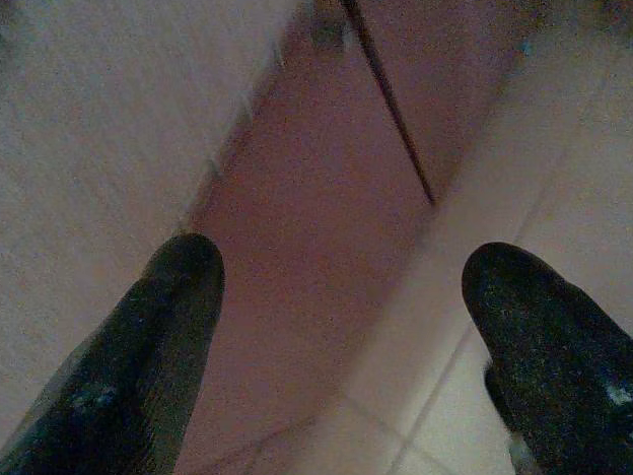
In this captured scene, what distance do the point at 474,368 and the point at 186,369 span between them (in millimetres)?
641

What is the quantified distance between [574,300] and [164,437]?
75 millimetres

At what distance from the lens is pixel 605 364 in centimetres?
6.0

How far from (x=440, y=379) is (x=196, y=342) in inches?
25.22

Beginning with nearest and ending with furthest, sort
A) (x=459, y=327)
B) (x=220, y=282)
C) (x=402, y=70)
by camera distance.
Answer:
(x=220, y=282) → (x=402, y=70) → (x=459, y=327)

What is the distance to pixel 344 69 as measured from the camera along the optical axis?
259 millimetres

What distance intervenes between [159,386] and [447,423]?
0.67 meters

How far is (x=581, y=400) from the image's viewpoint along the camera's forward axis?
0.203ft

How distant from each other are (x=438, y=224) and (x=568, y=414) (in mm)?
655

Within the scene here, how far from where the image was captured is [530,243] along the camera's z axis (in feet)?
2.09

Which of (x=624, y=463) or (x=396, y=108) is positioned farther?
(x=396, y=108)

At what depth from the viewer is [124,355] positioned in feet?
0.20

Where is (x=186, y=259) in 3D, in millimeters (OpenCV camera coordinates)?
(-28, 5, 87)

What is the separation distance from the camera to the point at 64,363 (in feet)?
0.20

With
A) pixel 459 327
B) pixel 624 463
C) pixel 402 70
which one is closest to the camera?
pixel 624 463

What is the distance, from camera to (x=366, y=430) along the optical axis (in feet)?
2.22

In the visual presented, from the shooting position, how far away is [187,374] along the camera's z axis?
7.7 centimetres

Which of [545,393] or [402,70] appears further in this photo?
[402,70]

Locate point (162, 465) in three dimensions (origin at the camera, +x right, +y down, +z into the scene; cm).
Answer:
(-2.6, 3.9, 6.9)

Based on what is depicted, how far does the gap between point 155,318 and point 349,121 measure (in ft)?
0.84

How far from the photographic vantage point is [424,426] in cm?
64.3

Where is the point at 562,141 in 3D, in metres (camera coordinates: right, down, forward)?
(0.405, -0.157, 0.659)

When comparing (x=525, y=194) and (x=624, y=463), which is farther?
(x=525, y=194)
